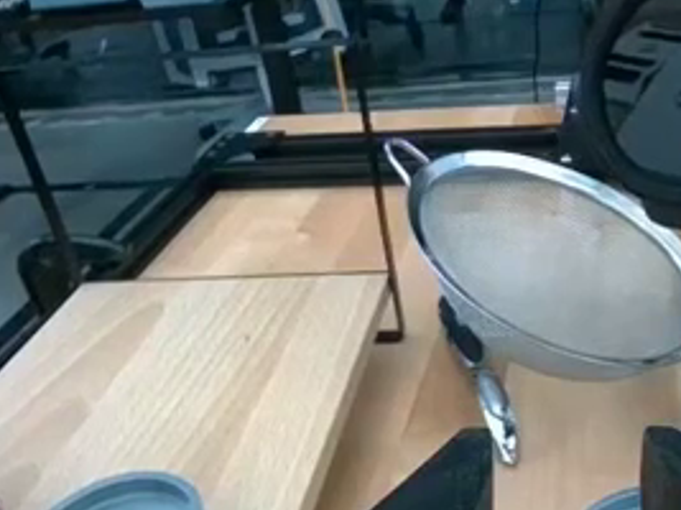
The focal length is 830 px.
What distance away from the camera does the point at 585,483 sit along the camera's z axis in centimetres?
37.0

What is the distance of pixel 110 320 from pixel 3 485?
0.132 meters

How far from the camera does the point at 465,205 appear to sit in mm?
478

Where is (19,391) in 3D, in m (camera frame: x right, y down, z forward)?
(-0.160, 0.070, 0.449)

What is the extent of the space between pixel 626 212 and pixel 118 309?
30.9 cm

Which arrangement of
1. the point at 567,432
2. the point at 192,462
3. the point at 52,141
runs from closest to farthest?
the point at 192,462 < the point at 567,432 < the point at 52,141

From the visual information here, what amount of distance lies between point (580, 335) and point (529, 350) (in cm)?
3.7

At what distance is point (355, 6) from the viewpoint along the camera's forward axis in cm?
352.4

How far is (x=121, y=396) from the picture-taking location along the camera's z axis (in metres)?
0.428

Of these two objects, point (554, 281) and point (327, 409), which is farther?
point (554, 281)

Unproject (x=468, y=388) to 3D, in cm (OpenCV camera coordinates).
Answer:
(7.1, 7.4, 45.0)

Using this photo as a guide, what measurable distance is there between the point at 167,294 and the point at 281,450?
172 millimetres

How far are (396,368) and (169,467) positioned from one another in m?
0.151

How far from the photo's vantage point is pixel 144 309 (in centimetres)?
50.0

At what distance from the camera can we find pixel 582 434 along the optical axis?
0.398 meters

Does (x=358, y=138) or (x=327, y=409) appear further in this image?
(x=358, y=138)

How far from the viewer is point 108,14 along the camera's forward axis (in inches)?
77.10

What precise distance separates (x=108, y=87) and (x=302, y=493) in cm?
356.3

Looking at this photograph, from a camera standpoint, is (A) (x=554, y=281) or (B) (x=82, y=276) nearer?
(A) (x=554, y=281)

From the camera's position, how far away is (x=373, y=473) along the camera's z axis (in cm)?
40.7

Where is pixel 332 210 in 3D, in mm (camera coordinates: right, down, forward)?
(-3, -35, 679)

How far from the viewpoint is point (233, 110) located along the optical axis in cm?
328.0

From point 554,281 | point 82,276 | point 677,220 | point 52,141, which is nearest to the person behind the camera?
point 677,220
